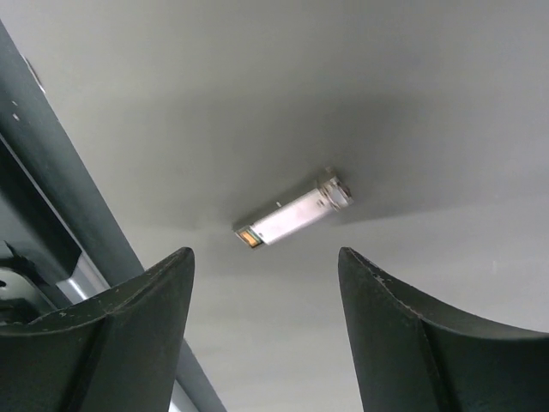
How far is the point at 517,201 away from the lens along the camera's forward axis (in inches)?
6.25

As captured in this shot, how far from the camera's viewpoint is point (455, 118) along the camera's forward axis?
131 millimetres

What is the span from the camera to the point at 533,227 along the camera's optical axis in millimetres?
170

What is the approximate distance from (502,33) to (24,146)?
186 mm

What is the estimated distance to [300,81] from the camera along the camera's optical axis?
12.1cm

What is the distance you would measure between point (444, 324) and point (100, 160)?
0.14m

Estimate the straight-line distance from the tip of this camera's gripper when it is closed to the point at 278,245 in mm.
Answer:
25

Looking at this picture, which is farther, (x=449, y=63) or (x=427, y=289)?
(x=427, y=289)

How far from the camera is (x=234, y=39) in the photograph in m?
0.11

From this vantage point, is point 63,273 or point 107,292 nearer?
point 107,292

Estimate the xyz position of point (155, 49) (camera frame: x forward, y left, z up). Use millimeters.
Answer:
(112, 40, 54)

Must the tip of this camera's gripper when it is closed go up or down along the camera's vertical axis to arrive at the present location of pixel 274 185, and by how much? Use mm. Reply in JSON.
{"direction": "up", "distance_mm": 30}

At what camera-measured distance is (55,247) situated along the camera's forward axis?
16.7cm

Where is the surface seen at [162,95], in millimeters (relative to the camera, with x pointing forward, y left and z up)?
(122, 41, 41)

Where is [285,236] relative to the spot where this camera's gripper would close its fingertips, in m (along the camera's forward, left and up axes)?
(0.020, -0.009, 0.006)

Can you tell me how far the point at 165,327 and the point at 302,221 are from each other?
7.3cm

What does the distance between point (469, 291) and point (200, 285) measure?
161 millimetres

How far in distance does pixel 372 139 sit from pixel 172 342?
10.8 centimetres

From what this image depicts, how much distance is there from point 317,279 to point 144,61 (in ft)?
0.45

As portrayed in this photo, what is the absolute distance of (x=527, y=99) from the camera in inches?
5.00

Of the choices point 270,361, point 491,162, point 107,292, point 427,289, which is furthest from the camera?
point 270,361

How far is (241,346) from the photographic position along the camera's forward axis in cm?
23.5

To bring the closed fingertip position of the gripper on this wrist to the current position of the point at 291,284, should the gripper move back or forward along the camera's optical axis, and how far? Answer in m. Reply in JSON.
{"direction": "forward", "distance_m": 0.044}

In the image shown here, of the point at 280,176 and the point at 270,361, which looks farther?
the point at 270,361

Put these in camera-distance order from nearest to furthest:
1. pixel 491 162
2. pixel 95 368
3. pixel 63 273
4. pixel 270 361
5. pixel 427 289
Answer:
1. pixel 95 368
2. pixel 491 162
3. pixel 63 273
4. pixel 427 289
5. pixel 270 361

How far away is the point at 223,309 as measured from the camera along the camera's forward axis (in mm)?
207

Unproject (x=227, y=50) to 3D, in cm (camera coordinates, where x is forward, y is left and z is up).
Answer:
(11.3, 1.6, 5.4)
